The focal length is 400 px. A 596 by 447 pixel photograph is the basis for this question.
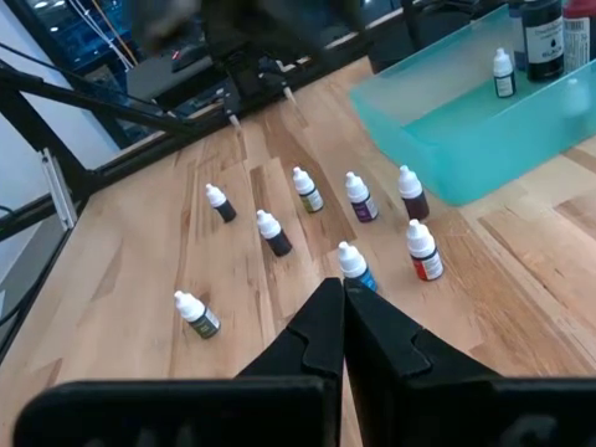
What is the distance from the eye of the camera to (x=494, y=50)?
454 millimetres

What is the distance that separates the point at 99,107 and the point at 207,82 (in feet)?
0.957

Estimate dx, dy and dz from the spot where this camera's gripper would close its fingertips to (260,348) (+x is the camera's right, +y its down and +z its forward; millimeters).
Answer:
(-42, 76, 196)

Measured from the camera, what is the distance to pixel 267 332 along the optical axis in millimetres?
315

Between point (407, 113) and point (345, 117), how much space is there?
106 mm

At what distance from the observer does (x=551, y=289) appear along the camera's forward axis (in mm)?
241

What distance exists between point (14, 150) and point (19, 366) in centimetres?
255.3

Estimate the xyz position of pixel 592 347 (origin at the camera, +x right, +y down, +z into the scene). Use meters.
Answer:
(0.157, 0.066, 0.208)

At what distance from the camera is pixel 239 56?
684 millimetres

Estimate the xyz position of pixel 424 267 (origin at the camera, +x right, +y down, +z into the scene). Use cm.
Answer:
(8.8, 3.1, 27.8)

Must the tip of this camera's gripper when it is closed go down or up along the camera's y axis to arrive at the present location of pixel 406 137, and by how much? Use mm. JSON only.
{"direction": "up", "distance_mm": 90}

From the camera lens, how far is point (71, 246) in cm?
61.6

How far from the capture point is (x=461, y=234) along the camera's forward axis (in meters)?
0.306

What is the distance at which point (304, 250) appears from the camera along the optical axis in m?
0.371

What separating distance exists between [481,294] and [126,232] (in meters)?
0.479

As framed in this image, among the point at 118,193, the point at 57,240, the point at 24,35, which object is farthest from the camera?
the point at 24,35

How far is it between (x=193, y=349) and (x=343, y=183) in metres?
0.222

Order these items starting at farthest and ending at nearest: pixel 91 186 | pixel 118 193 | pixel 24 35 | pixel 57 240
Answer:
pixel 24 35 → pixel 91 186 → pixel 118 193 → pixel 57 240

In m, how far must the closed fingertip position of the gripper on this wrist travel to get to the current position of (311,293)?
0.221

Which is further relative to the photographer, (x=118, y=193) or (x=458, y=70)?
(x=118, y=193)

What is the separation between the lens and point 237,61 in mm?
686

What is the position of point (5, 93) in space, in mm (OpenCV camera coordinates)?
(-462, -205, 641)

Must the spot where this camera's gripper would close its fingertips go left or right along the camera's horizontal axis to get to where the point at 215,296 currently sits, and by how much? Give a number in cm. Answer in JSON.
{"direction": "left", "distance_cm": 9.0}

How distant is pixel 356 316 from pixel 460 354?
23mm

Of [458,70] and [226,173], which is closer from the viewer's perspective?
[458,70]

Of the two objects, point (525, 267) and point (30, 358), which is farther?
point (30, 358)

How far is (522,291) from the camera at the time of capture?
249 mm
